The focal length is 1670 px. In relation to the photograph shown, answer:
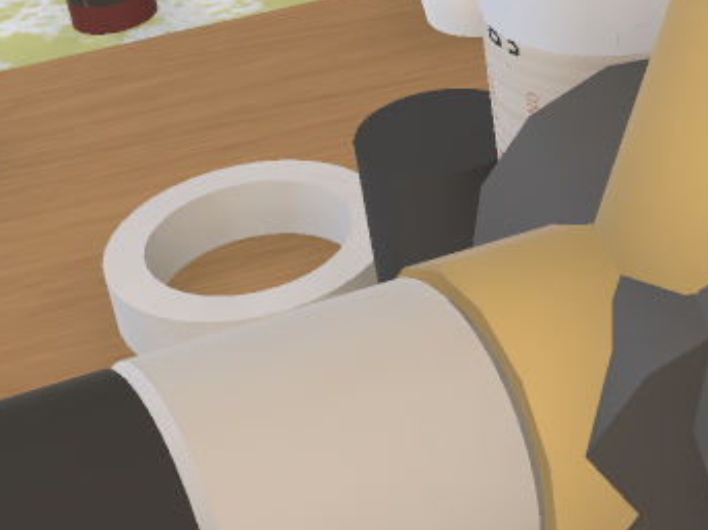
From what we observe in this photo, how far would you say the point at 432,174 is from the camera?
0.495 m

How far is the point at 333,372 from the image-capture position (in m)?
0.315

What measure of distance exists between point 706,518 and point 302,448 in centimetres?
8.7

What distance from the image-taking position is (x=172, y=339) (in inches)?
22.49

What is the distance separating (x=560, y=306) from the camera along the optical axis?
331 mm

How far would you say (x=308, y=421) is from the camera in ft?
1.008

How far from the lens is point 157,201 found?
634 mm

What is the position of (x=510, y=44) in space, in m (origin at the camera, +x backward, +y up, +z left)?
(-0.420, 0.056, -0.040)

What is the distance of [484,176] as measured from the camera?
1.631 ft

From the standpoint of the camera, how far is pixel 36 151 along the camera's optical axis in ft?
2.412

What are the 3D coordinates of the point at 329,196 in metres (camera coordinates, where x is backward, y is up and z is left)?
(-0.623, 0.025, 0.009)

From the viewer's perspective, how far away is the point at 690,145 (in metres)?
0.304

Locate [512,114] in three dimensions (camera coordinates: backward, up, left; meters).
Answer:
(-0.434, 0.039, -0.042)

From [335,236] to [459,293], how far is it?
30.1 cm
